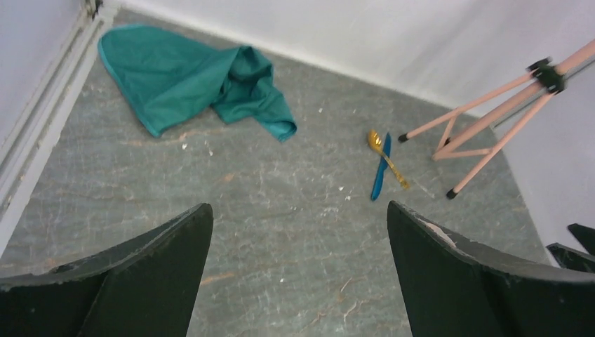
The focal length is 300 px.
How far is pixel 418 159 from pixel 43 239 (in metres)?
0.750

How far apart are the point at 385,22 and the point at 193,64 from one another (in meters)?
0.458

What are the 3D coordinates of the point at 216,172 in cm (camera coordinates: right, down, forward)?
(-15.4, 0.5, 54.2)

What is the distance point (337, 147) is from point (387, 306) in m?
0.334

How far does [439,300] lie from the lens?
0.092 meters

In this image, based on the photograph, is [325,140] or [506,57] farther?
[506,57]

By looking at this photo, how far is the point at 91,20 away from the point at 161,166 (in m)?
0.379

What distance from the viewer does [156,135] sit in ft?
1.704

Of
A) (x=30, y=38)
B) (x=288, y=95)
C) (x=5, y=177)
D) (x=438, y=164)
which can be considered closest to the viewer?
(x=5, y=177)

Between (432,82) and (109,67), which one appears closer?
(109,67)

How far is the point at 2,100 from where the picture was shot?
454 mm

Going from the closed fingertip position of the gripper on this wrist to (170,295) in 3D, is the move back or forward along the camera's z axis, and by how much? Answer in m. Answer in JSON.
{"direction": "back", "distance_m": 0.049}

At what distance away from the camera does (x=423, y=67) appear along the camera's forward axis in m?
0.841

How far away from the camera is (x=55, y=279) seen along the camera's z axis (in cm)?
6.2

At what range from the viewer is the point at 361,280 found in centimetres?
54.7

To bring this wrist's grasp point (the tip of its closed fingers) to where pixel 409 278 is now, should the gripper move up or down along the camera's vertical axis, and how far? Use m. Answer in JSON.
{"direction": "down", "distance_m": 0.024}

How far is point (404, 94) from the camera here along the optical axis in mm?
888

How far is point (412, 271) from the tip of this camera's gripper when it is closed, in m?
0.059

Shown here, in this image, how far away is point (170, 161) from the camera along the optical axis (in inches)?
20.43

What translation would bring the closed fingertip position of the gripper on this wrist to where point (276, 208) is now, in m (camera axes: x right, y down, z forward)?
(-0.044, 0.053, 0.403)

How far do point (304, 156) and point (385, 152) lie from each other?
21.9cm

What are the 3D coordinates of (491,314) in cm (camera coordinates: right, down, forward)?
(4.2, 3.2, 6.7)

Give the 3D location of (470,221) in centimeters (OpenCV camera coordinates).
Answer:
(40.8, 12.6, 73.1)

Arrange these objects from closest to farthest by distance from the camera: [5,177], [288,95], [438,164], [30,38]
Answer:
[5,177], [30,38], [288,95], [438,164]

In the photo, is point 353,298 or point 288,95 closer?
point 353,298

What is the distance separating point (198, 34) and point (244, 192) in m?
0.405

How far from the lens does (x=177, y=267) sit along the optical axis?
0.106 meters
